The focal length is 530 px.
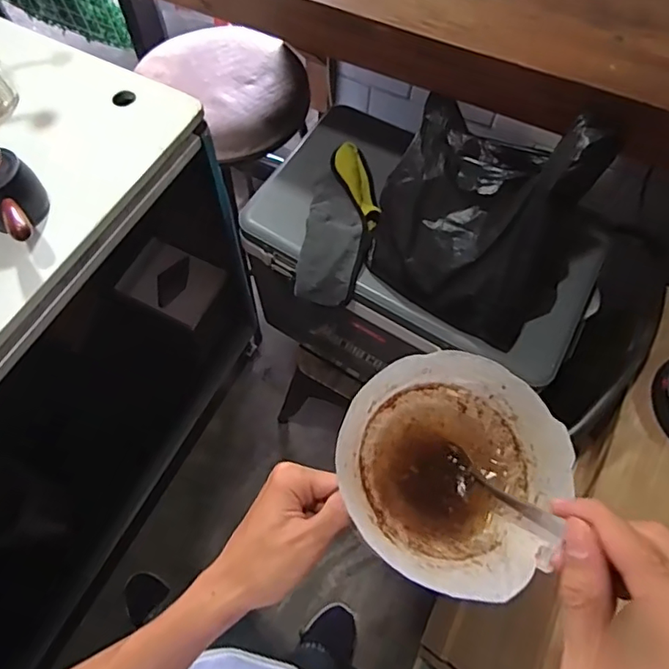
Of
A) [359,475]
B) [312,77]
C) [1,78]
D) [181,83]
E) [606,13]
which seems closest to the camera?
[359,475]

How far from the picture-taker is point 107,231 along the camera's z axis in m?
0.662

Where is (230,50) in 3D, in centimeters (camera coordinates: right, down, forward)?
(-21.2, -57.7, 98.7)

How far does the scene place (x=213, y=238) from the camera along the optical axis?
1180 millimetres

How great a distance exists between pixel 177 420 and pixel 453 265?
817 millimetres

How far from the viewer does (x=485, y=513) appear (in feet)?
1.047

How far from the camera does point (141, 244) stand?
1.128m

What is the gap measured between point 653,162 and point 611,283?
186 millimetres

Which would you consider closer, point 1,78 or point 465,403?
point 465,403

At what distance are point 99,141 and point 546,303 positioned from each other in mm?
655

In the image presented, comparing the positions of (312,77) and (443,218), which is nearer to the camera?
(443,218)

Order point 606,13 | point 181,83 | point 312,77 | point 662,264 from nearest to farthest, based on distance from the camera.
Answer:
point 606,13 → point 662,264 → point 181,83 → point 312,77

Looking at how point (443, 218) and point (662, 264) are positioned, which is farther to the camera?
point (662, 264)

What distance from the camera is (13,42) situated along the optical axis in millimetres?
696

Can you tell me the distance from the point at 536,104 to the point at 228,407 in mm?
1113

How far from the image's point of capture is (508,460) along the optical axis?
1.070 feet

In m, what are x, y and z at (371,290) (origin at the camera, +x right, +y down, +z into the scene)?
(0.049, -0.067, 0.745)

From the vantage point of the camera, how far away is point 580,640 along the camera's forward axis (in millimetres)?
240

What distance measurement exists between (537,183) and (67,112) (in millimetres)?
651

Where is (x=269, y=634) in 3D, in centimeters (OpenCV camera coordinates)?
(-14.9, 63.6, 124.3)

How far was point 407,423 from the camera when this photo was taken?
0.343 m

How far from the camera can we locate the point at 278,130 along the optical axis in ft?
3.179

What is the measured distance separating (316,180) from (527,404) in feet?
1.884
